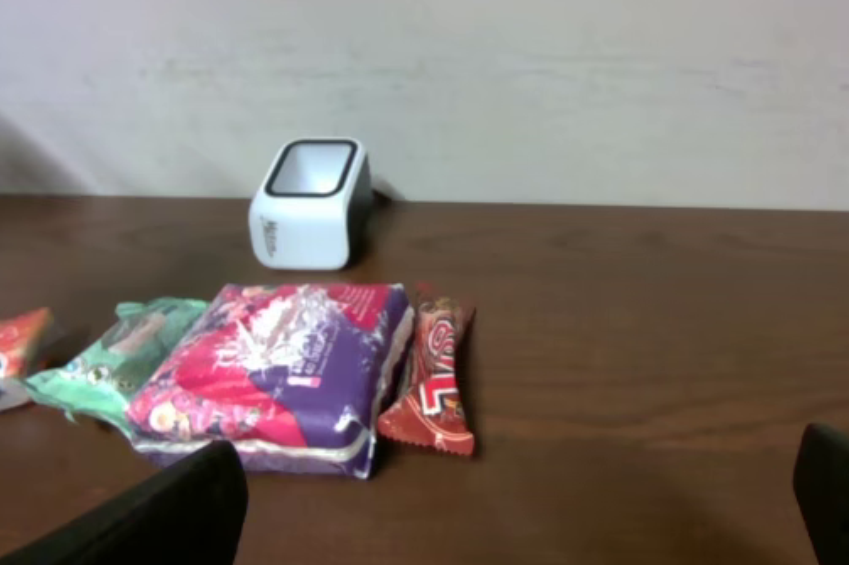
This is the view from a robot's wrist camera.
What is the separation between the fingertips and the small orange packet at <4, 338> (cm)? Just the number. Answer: 41.1
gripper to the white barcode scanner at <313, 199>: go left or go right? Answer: left
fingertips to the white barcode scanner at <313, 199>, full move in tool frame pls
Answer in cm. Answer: 16.8 left, 5.5 down, 37.7 forward
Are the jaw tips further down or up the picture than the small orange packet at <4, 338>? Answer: down
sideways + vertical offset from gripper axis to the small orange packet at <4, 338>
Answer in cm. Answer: 32.6 left, 10.5 down
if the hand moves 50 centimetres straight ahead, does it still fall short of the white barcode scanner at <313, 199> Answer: no
